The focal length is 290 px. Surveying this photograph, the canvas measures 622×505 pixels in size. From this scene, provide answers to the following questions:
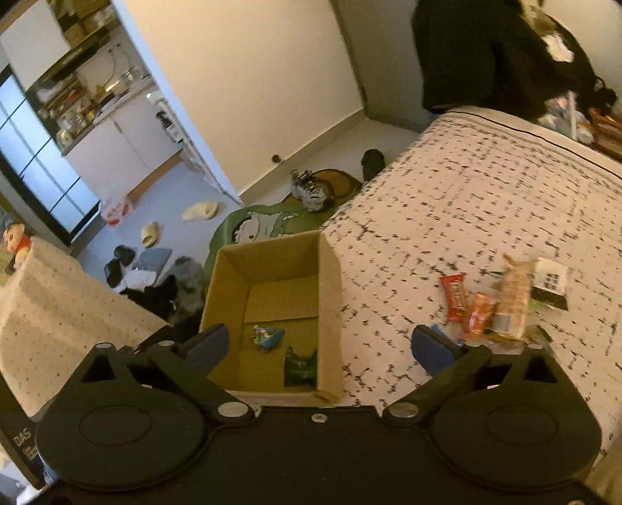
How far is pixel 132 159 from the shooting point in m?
1.891

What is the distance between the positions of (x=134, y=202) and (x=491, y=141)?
2.364 metres

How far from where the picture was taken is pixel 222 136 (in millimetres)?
1172

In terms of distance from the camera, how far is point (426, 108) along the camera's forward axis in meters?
0.693

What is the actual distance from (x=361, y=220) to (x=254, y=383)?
0.989 ft

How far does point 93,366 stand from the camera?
6.2cm

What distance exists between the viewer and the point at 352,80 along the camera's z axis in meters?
1.424

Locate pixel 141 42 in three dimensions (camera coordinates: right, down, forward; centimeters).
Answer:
(-70.8, -85.1, 75.1)

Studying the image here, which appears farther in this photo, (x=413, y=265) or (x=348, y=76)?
(x=348, y=76)

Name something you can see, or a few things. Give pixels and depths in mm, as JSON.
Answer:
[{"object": "red rectangular candy bar", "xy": [456, 297], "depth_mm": 333}, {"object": "orange wrapper", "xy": [479, 317], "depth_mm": 278}, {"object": "tan packet", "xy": [512, 301], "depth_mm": 255}, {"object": "crinkly blue-and-white snack packet", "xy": [268, 336], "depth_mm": 375}, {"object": "open brown cardboard box", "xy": [331, 272], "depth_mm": 354}]

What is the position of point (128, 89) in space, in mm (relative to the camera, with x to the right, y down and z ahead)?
(-1629, -1430, 1778)

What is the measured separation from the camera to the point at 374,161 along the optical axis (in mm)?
1235

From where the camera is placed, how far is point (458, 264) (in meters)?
0.370

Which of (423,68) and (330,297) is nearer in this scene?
(330,297)

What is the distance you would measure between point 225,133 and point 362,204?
0.959 meters

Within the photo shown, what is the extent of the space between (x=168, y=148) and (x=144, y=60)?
1.257m

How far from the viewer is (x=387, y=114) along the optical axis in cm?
147.1

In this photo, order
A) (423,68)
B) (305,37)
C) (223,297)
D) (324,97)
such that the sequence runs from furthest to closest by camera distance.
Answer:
(324,97) → (305,37) → (423,68) → (223,297)
